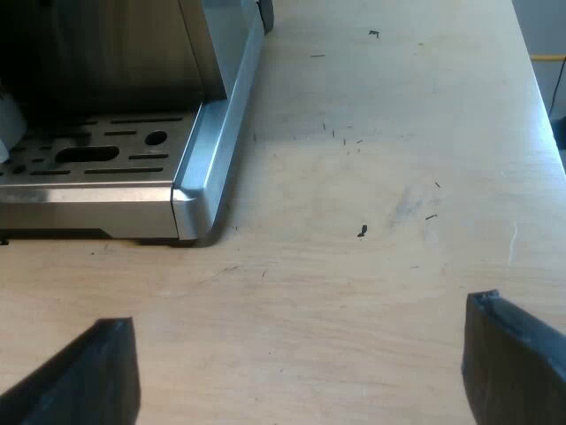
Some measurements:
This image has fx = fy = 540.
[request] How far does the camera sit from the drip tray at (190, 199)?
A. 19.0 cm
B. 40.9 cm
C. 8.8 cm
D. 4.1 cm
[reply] B
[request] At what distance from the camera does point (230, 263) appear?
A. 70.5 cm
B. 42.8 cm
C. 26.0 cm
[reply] B
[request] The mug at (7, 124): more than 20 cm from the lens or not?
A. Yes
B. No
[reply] A
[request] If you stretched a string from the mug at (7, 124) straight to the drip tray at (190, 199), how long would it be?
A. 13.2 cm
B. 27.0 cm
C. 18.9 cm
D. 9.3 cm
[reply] C
